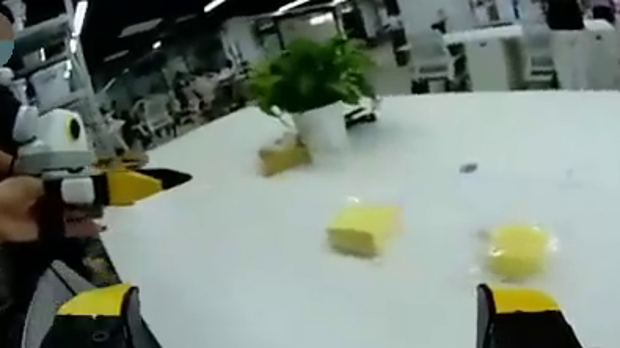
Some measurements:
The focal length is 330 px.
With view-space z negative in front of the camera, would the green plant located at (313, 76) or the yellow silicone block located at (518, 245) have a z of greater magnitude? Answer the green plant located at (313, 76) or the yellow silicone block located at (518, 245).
the green plant

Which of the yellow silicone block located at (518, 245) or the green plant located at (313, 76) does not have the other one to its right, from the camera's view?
the yellow silicone block

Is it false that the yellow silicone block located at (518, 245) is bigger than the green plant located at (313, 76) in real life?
yes

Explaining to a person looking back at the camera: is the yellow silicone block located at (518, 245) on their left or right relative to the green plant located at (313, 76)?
left

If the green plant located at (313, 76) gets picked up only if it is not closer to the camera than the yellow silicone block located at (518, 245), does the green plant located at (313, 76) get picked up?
yes

